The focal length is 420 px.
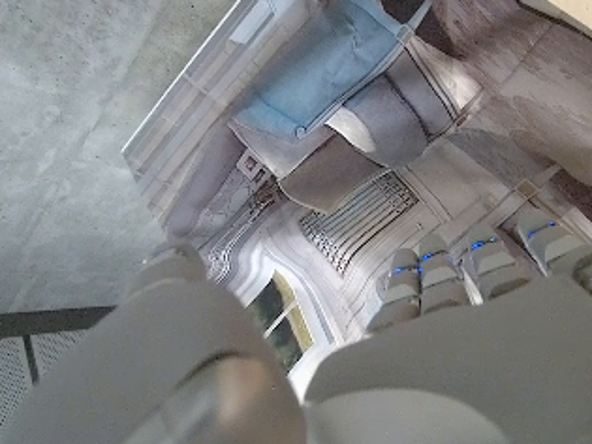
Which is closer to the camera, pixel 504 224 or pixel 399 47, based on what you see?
pixel 504 224

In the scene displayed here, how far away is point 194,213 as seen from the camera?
3.319 ft

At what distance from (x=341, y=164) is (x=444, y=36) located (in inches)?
11.20

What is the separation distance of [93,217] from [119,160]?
0.678ft

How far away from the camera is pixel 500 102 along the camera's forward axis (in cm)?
64.3

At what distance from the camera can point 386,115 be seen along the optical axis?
0.752m

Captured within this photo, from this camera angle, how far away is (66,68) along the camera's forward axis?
3.302 ft

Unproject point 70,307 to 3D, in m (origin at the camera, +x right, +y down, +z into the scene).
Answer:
(-0.753, 0.268, 1.601)

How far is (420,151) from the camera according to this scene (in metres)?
0.703

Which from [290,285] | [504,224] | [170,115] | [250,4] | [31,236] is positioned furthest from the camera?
[31,236]

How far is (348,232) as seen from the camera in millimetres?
687

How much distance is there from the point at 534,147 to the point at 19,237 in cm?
131.0

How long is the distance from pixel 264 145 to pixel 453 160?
0.413 m

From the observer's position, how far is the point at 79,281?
5.011 feet

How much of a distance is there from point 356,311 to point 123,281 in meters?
1.190

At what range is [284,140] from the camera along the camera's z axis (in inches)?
34.55

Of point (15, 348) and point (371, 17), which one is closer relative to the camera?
point (371, 17)

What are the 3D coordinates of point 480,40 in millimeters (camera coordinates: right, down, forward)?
(317, -287, 665)

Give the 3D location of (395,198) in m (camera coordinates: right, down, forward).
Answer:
(0.167, -0.036, 0.670)

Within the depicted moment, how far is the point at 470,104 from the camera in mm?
674

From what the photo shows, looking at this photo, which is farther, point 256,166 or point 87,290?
point 87,290

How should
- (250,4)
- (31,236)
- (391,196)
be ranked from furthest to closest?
(31,236) → (250,4) → (391,196)

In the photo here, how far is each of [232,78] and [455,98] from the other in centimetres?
52.7
